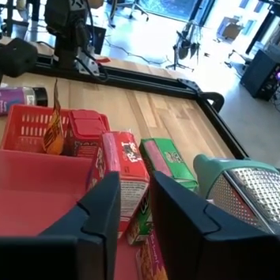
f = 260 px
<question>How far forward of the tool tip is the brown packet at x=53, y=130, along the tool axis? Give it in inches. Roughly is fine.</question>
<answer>approximately 10in</answer>
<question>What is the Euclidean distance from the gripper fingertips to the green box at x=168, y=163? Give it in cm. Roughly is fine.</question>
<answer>approximately 17cm</answer>
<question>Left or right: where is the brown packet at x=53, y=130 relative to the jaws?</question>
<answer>left</answer>
